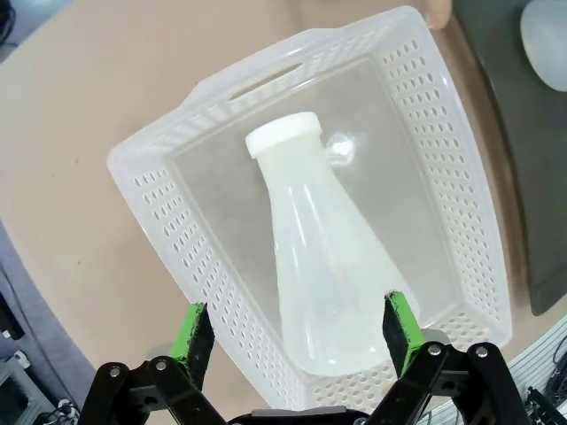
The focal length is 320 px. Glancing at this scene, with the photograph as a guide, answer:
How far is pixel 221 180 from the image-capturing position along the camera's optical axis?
249 mm

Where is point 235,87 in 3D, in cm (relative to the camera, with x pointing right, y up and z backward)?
(-2.7, 7.2, -16.7)

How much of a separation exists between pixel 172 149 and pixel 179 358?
171 millimetres

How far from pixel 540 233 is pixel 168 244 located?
0.381 m

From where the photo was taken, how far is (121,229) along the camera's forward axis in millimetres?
255

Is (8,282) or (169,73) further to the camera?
(8,282)

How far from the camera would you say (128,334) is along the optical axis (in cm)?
28.1

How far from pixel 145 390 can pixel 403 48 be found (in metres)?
0.239

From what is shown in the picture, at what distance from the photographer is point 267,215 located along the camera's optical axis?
259mm

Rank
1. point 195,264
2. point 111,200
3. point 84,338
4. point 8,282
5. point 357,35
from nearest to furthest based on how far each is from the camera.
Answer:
1. point 357,35
2. point 195,264
3. point 111,200
4. point 84,338
5. point 8,282

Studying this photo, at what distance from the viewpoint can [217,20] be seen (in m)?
0.219

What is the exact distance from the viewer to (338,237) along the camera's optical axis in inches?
8.01

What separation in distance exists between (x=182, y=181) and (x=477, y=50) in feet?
0.938

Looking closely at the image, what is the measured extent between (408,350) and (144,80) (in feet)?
0.838

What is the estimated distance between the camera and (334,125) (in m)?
0.245

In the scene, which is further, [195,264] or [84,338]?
[84,338]

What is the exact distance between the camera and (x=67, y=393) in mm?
1274

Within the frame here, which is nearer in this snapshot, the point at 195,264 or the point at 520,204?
the point at 195,264

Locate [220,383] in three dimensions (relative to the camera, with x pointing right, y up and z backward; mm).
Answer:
(-67, -176, -304)

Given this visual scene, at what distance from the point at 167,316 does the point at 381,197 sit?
0.726 feet

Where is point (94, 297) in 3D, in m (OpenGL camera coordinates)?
(-0.184, -0.078, -0.269)

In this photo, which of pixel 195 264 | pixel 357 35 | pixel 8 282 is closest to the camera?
pixel 357 35

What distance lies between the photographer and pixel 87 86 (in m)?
0.222
